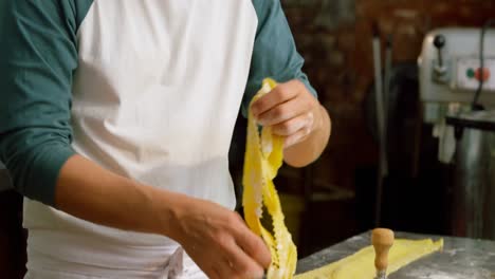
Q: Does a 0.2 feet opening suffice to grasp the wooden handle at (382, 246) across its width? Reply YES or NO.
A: YES
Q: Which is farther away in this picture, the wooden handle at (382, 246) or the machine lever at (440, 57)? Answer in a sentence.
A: The machine lever is farther.
